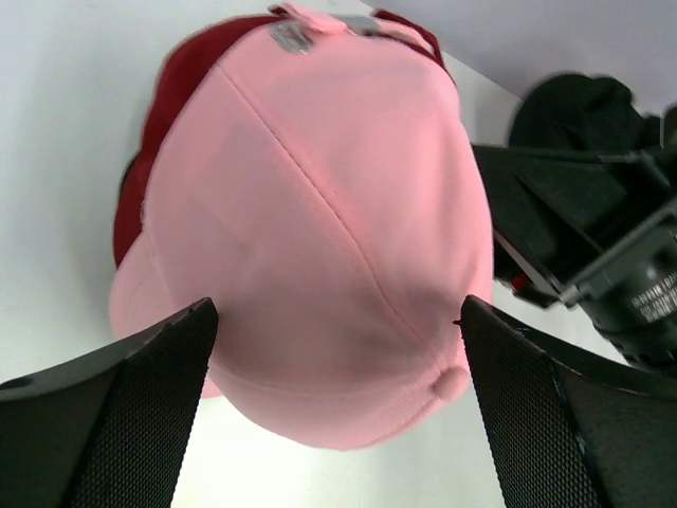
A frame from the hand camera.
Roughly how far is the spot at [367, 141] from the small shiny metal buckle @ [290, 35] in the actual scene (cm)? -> ~5.4 cm
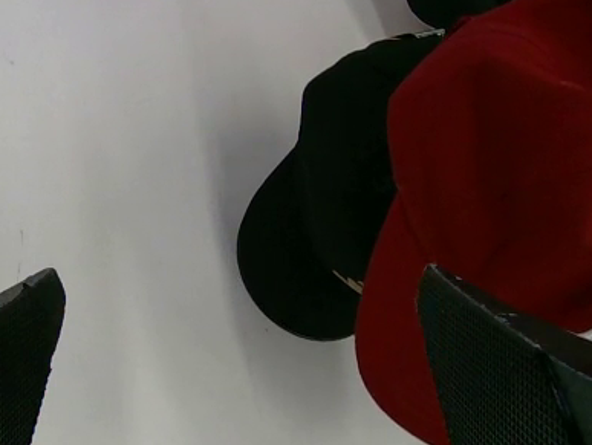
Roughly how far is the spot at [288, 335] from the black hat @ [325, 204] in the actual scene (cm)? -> ~15.5 cm
